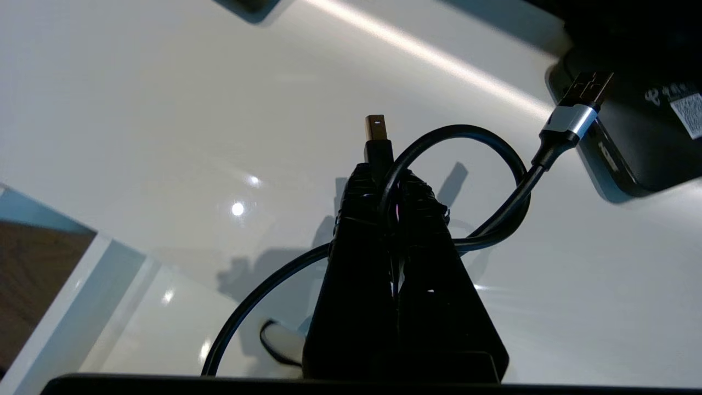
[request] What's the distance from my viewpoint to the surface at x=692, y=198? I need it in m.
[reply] 0.219 m
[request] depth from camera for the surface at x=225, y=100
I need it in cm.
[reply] 20.8 cm
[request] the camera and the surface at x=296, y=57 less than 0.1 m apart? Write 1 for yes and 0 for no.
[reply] 0
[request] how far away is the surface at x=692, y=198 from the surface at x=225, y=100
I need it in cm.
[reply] 29.7 cm
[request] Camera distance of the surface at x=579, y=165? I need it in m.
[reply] 0.218 m
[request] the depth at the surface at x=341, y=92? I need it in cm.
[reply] 21.6 cm
